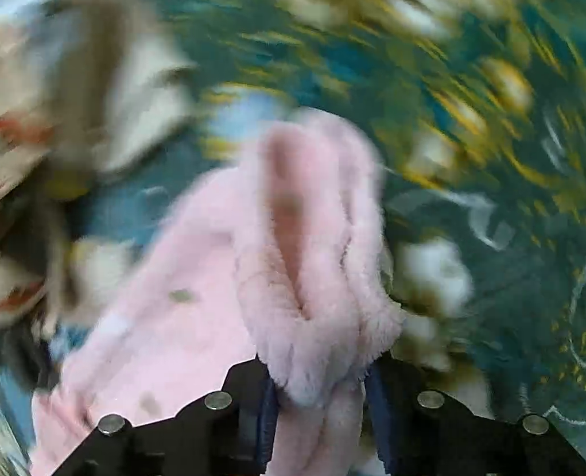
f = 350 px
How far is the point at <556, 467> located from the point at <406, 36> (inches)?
10.4 in

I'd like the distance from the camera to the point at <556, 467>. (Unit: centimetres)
4.6 cm

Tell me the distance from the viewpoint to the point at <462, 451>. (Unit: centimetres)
5.8 cm

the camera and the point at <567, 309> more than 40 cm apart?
no

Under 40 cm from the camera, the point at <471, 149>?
yes

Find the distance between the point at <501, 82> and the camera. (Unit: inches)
7.5 in

